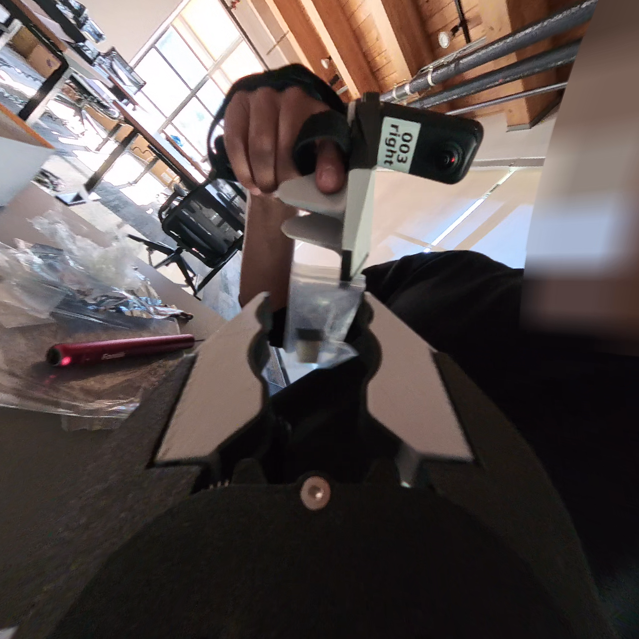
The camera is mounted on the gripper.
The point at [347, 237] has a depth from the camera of 0.145 metres.
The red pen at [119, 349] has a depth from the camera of 0.253 metres.
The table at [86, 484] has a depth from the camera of 0.056 metres.
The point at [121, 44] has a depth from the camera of 4.166 metres.
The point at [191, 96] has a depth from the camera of 4.760 metres.
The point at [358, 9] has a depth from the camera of 3.266 metres.
